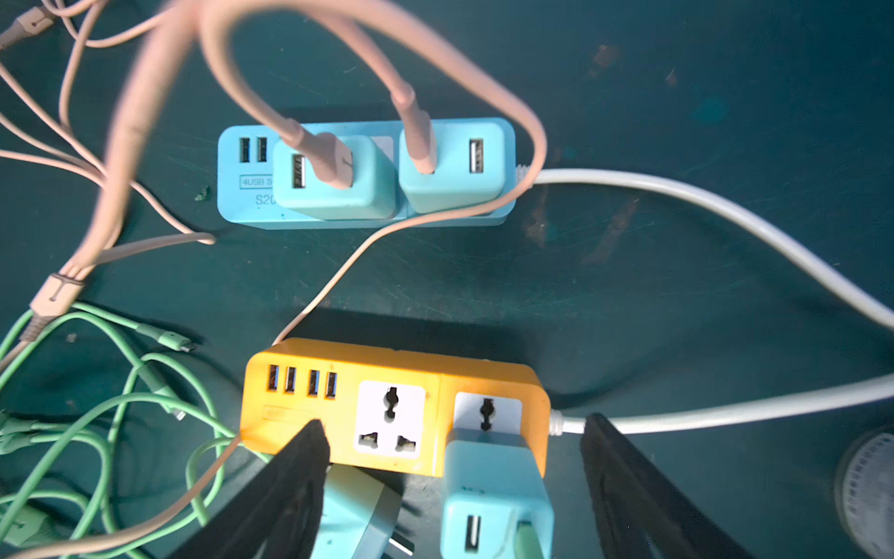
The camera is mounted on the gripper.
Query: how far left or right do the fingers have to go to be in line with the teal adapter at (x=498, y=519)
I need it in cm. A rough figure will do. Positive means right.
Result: +2
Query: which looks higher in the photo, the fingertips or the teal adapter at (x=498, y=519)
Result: the fingertips
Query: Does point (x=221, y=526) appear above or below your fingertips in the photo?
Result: below
